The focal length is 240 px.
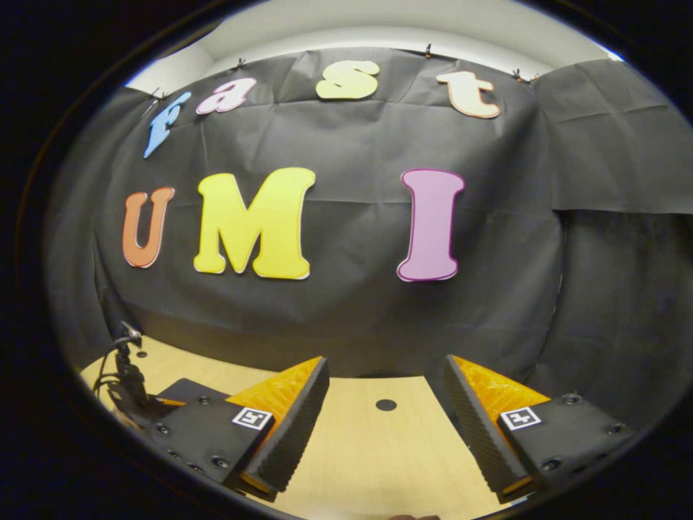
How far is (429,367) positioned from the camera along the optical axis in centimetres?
63.5

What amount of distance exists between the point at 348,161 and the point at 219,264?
46.6cm

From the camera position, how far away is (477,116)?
1.630 ft

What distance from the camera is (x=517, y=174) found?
1.677 ft

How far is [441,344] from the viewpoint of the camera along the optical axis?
0.619 m

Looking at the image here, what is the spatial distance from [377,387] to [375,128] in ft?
2.823

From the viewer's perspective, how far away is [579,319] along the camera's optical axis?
40.7 cm

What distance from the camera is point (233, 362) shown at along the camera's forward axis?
25.77 inches

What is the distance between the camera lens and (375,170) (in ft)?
1.799

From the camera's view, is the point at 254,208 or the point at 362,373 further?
the point at 362,373

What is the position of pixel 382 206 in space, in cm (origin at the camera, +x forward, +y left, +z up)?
(54.7, -8.6, 15.0)

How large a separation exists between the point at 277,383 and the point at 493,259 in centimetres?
65.4

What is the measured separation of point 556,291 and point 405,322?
0.529 meters

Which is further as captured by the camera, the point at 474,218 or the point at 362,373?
the point at 362,373

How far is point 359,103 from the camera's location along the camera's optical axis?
1.781 feet

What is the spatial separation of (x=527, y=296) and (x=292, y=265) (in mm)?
696

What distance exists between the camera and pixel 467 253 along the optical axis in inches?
22.15

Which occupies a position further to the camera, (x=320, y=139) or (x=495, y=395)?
(x=320, y=139)

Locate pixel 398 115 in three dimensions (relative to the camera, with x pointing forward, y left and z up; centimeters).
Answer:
(54.1, -12.7, 48.4)

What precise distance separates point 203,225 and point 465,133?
810mm

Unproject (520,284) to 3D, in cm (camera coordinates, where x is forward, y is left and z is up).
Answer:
(55.2, -52.1, -8.5)
